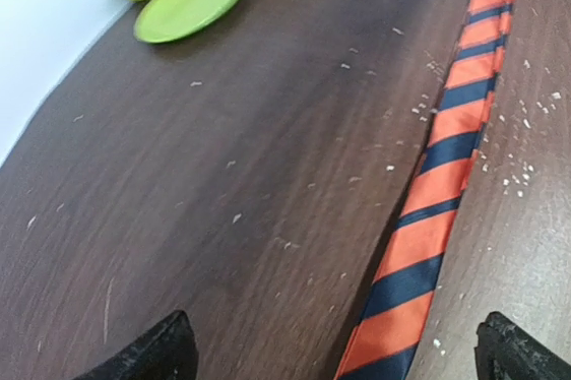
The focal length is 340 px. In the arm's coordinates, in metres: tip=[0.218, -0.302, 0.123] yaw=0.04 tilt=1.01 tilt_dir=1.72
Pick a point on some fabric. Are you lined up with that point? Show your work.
Fabric: at (386, 336)
Spot straight below the gripper: (363, 346)
Offset right in the picture ~ 0.013 m
Offset up in the picture ~ 0.005 m
Picture right, in the arm's axes = (cos(yaw), sin(yaw)) = (cos(0.04), sin(0.04)) = (0.999, 0.040)
Picture up, in the arm's axes = (-sin(yaw), cos(yaw)) = (-0.040, 0.999)
Move = offset right * picture right + offset up * picture up = 0.013 * (0.999, 0.040) + 0.005 * (-0.040, 0.999) = (0.013, 0.006) m
Goal = tip + move = (0.218, -0.302) + (0.013, 0.006) = (0.231, -0.296) m
Distance to move = sqrt(0.013**2 + 0.006**2) = 0.014 m
Lined up (within 0.02 m)? 0.014 < 0.02, so yes
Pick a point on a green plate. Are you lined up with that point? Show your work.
Green plate: at (187, 6)
Spot straight below the gripper: (363, 346)
Offset right in the picture ~ -0.215 m
Offset up in the picture ~ 0.379 m
Picture right, in the arm's axes = (cos(yaw), sin(yaw)) = (cos(0.04), sin(0.04)) = (0.999, 0.040)
Picture up, in the arm's axes = (-sin(yaw), cos(yaw)) = (-0.040, 0.999)
Move = offset right * picture right + offset up * picture up = -0.215 * (0.999, 0.040) + 0.379 * (-0.040, 0.999) = (-0.230, 0.370) m
Goal = tip + move = (0.218, -0.302) + (-0.230, 0.370) = (-0.012, 0.068) m
Distance to move = sqrt((-0.230)**2 + 0.370**2) = 0.436 m
Lined up (within 0.02 m)? 0.436 >= 0.02, so no
